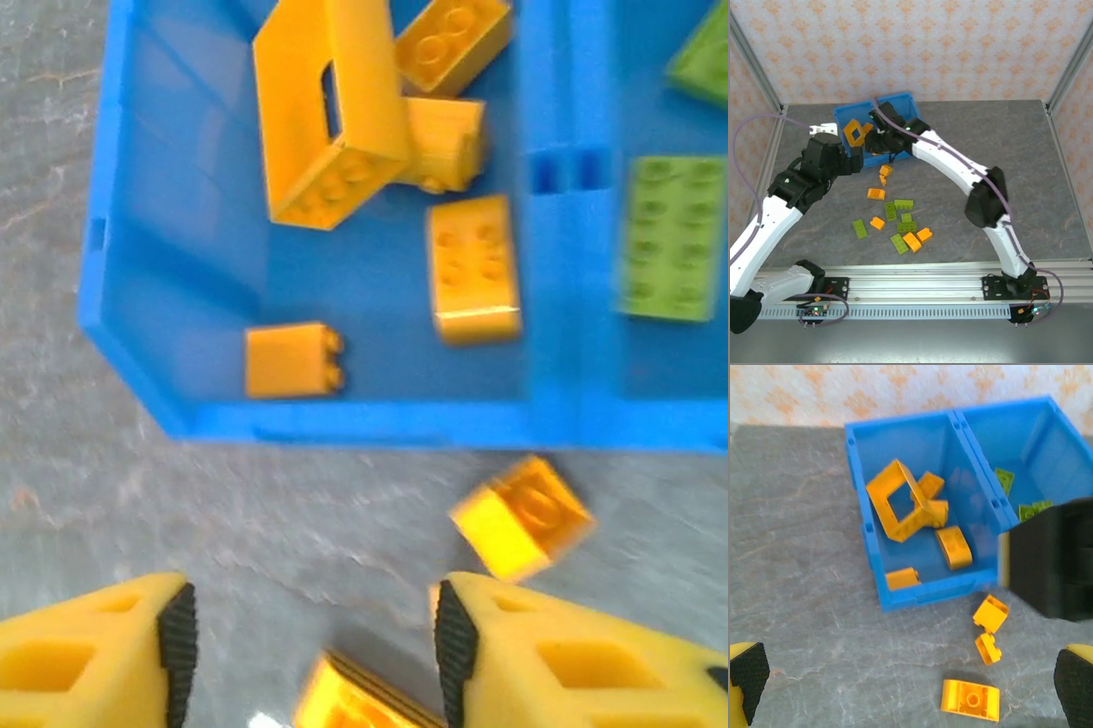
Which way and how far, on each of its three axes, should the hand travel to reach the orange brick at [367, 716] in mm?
Right 21 mm, down 154 mm, forward 86 mm.

